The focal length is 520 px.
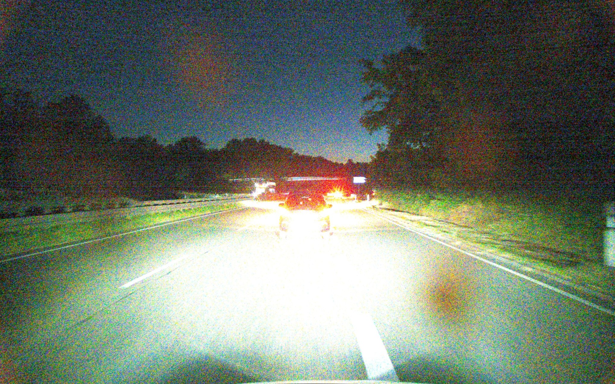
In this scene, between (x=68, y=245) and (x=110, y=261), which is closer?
(x=110, y=261)

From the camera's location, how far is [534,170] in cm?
2152

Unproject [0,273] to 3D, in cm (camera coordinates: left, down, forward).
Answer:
(572, 148, 948)

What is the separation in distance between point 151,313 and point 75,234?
10243mm

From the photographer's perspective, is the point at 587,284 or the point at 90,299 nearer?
the point at 90,299

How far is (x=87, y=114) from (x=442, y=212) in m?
56.5

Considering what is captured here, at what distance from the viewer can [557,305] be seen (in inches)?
282

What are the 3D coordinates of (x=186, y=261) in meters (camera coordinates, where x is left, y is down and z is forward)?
(2.74, 1.51, 11.21)

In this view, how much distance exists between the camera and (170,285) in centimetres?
851

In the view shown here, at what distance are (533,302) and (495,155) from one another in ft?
51.5

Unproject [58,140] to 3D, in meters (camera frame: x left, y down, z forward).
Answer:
(32.05, -5.84, 65.30)

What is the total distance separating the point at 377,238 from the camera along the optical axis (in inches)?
685

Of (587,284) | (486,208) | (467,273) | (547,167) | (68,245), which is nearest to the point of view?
(587,284)

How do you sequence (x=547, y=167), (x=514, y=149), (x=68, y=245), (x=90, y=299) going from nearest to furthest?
(x=90, y=299), (x=68, y=245), (x=547, y=167), (x=514, y=149)

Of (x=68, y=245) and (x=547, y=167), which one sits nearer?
(x=68, y=245)

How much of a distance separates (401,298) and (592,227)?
28.7ft

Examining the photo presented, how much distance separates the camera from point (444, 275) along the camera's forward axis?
9719 millimetres

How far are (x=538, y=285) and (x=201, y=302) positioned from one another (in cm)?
552

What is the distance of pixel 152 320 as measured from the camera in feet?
20.1

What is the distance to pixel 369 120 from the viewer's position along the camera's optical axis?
161ft

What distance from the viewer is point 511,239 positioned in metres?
16.7

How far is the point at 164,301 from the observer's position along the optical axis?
723 centimetres

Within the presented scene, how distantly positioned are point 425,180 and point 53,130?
45.8 m
